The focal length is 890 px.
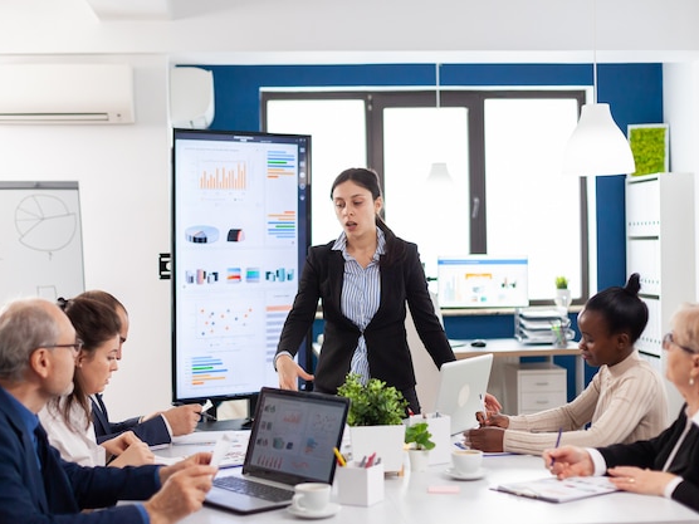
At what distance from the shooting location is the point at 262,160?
4.00 metres

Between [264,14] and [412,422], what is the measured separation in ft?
9.72

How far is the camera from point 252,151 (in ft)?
13.1

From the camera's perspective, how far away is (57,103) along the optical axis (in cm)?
457

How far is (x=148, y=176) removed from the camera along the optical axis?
15.5 ft

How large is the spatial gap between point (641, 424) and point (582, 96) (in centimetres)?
508

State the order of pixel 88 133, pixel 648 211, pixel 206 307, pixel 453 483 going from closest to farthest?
pixel 453 483
pixel 206 307
pixel 88 133
pixel 648 211

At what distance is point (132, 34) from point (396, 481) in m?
3.25

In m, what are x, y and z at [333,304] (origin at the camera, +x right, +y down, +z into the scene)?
(-0.06, 0.16, 3.22)

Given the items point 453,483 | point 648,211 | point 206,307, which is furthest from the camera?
point 648,211

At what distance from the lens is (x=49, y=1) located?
4609 millimetres

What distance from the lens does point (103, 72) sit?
181 inches

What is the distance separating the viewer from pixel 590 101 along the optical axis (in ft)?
23.3

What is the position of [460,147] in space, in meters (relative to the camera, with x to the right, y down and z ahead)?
(0.89, -0.91, 7.07)

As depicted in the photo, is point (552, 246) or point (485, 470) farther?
point (552, 246)

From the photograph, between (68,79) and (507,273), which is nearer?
(68,79)

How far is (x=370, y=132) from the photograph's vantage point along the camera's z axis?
276 inches

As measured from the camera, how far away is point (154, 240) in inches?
186

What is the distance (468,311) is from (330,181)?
1.48 metres

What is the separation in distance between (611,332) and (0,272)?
297cm

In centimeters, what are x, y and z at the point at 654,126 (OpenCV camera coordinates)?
(239, -106, 695)

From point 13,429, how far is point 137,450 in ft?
2.07

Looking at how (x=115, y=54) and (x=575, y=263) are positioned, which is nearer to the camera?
(x=115, y=54)
